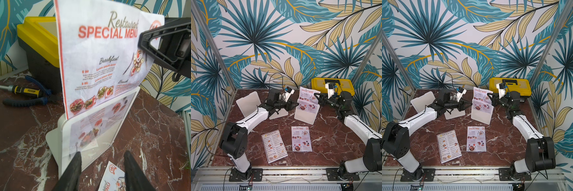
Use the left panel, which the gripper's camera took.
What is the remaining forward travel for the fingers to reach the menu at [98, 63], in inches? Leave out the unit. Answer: 2
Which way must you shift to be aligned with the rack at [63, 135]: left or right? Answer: left
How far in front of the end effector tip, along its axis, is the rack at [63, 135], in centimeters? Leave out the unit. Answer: 3
